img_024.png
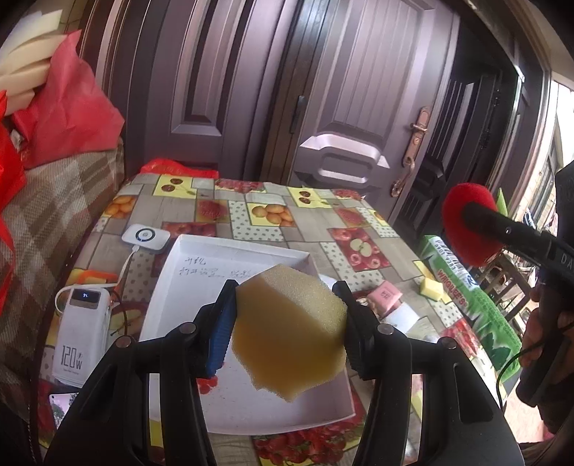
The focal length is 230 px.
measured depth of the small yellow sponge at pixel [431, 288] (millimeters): 439
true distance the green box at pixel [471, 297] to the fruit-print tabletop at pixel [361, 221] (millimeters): 480
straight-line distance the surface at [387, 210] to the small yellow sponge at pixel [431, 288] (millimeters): 885
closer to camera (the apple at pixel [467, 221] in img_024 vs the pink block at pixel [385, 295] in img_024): apple
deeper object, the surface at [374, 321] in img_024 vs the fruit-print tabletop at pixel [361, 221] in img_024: fruit-print tabletop at pixel [361, 221] in img_024
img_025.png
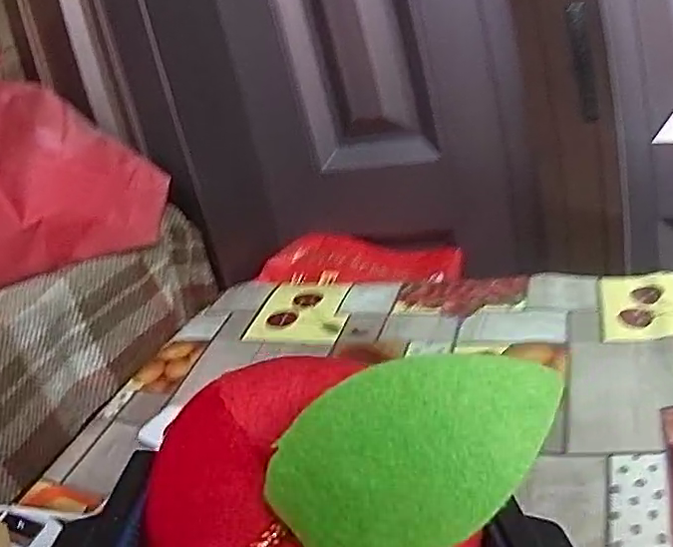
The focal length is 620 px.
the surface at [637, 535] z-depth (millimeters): 368
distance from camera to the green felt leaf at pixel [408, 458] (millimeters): 77
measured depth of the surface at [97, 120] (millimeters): 908
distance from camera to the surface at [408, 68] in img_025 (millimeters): 898
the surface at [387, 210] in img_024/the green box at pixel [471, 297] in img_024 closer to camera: green box at pixel [471, 297] in img_024
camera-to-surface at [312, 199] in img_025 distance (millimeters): 1072
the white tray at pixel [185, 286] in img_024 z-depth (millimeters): 330
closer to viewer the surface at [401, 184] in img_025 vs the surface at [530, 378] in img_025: surface at [530, 378] in img_025
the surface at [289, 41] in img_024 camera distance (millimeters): 571
